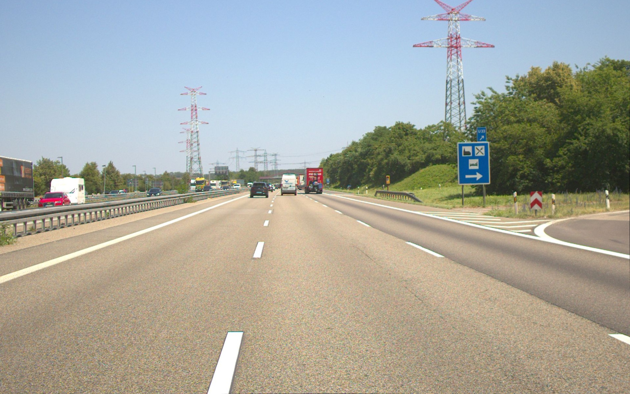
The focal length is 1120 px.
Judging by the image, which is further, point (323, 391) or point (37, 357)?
point (37, 357)

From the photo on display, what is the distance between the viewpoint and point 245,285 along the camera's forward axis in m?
16.5

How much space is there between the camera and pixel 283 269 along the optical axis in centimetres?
1954

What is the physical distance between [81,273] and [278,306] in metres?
5.62

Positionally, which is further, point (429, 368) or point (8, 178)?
point (8, 178)

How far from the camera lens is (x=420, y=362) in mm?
9613

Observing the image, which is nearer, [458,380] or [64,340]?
[458,380]

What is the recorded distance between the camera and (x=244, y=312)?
42.9 ft

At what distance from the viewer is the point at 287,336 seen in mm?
11160

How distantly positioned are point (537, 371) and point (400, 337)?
2.21m

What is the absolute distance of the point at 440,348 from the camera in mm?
10448

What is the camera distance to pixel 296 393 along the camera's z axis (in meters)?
8.18

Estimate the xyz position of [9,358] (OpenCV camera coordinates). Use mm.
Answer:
(-2614, 1408, 9668)

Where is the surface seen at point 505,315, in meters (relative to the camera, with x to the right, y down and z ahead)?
(2.22, 1.40, 12.92)

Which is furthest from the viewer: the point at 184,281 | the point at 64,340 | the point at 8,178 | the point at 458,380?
the point at 8,178

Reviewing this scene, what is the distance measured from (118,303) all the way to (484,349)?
5.31m

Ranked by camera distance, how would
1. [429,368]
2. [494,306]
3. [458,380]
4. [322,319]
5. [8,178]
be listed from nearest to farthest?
[458,380] < [429,368] < [322,319] < [494,306] < [8,178]

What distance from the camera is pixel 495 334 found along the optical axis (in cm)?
1129

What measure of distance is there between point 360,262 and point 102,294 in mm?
6820

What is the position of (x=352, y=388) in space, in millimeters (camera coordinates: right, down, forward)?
(296, 1446, 8376)

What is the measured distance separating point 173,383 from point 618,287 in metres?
9.82

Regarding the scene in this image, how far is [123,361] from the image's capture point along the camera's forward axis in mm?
9443

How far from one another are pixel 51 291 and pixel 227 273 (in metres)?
4.12
